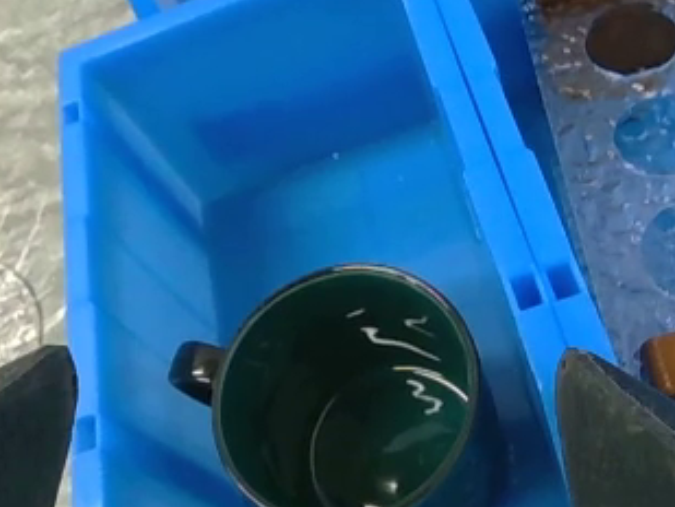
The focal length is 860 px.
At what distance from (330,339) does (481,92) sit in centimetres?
10.7

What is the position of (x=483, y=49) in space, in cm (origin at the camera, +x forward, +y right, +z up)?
(29.2, 5.0, 6.9)

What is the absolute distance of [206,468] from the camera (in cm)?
32.9

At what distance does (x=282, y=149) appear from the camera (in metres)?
0.411

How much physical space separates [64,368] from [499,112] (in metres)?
0.176

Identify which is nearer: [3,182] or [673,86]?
[673,86]

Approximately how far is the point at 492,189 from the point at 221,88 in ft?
0.512

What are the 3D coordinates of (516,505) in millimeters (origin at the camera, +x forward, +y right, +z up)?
(321, 67, -95)

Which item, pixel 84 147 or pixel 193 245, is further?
pixel 193 245

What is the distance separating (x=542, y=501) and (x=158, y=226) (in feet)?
0.636

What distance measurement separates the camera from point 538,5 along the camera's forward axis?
0.345 meters

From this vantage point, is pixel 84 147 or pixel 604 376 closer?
pixel 604 376

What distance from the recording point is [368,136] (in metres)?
0.415

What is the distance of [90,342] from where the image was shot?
0.927ft

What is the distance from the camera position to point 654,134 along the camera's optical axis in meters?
0.303

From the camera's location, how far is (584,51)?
32.9 cm

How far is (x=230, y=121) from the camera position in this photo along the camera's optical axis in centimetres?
38.9
